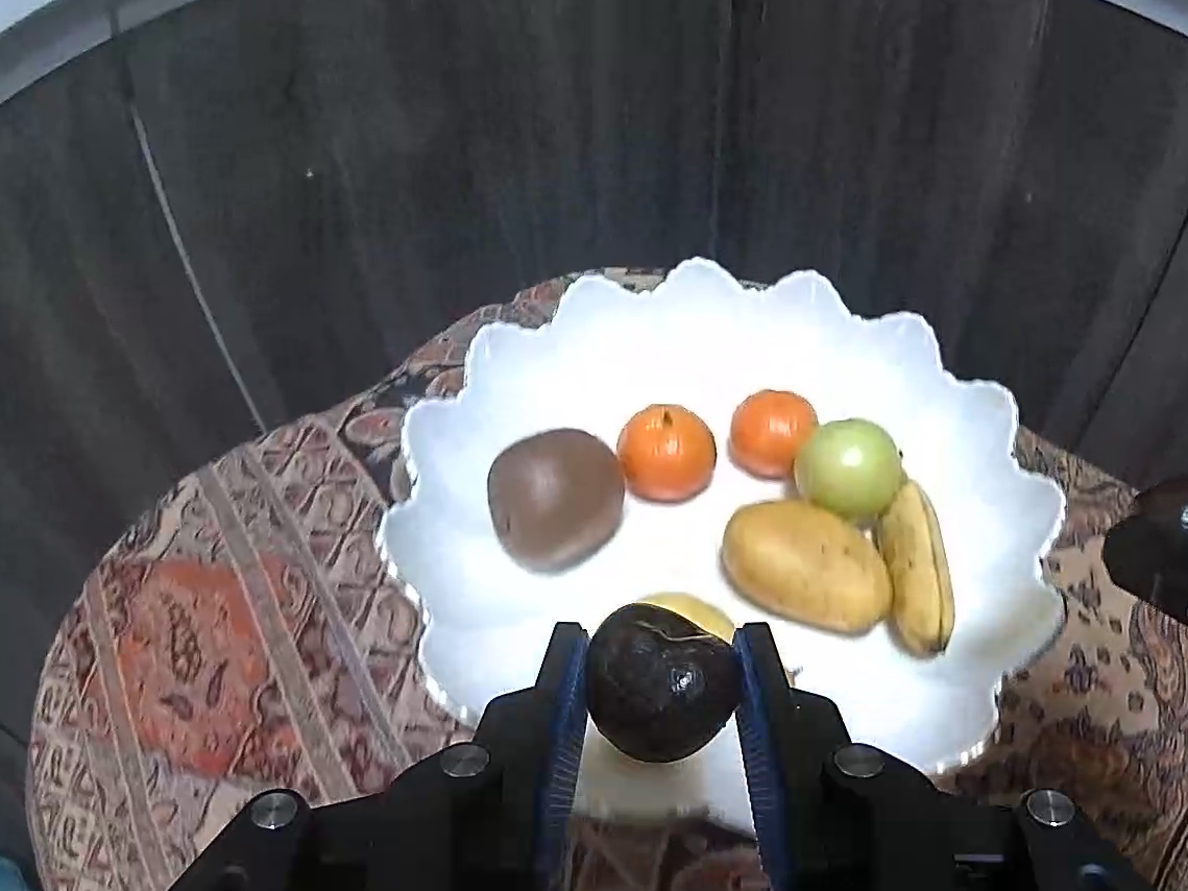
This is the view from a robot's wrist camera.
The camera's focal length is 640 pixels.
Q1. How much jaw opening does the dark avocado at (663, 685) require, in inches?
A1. About 1.1 inches.

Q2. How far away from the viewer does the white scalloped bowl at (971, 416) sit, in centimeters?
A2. 29.0 centimeters or so.

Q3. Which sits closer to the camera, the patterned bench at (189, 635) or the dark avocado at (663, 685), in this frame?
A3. The dark avocado.

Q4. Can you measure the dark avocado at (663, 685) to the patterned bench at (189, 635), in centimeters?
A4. 28.7 centimeters or so.

